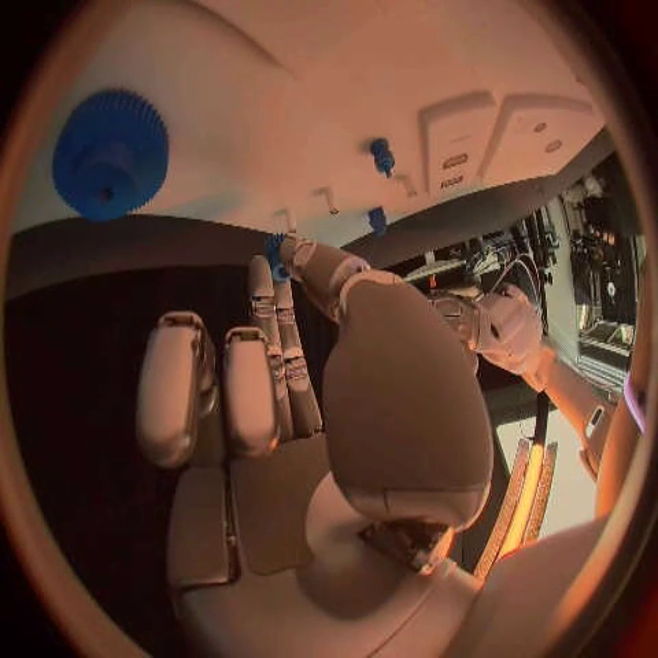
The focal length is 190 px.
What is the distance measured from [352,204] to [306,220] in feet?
0.168

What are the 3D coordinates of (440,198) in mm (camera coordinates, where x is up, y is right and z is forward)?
(136, 151, 188)

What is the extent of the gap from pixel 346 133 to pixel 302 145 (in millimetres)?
27

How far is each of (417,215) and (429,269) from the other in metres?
1.343

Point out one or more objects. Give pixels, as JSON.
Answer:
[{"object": "blue gear", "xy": [110, 154]}]

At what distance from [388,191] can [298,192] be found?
95mm

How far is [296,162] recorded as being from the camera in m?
0.102

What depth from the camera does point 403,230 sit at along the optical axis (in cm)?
29.9

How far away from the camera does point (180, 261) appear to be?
0.171m

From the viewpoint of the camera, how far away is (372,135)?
0.091 m

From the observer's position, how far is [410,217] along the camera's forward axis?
0.787ft

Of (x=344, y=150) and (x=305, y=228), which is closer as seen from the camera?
(x=344, y=150)

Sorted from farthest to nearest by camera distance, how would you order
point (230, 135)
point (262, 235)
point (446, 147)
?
1. point (262, 235)
2. point (446, 147)
3. point (230, 135)

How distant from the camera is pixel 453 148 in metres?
0.095

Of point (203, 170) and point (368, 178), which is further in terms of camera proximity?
point (368, 178)

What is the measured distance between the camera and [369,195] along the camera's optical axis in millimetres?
166

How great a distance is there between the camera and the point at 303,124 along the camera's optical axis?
75 millimetres

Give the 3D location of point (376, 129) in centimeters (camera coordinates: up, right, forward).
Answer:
(10.0, 3.3, 8.7)
